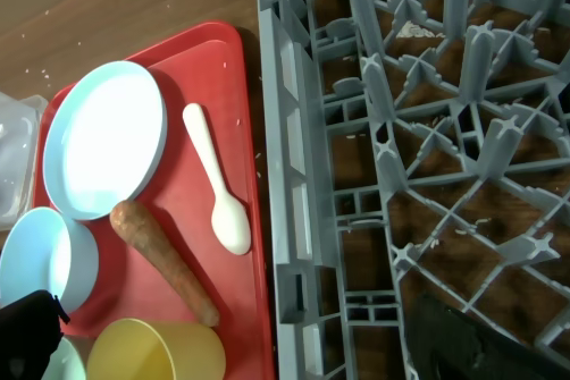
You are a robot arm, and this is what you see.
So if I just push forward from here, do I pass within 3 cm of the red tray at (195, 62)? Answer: No.
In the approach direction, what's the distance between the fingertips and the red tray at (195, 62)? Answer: I'd say 32.7 cm.
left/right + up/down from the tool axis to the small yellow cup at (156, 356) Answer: Just 5.9 cm left and 17.3 cm down.
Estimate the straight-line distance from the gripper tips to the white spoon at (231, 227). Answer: Estimated at 21.3 cm.
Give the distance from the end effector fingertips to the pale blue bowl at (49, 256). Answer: approx 39.0 cm
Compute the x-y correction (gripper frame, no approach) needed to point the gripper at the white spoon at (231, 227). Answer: You'd move 0.2 cm left and 9.7 cm down.
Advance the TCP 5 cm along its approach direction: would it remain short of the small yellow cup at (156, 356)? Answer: Yes.
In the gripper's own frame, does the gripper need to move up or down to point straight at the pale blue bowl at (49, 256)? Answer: It's down.
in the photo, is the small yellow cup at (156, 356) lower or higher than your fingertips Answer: In the photo, the small yellow cup at (156, 356) appears lower than the fingertips.
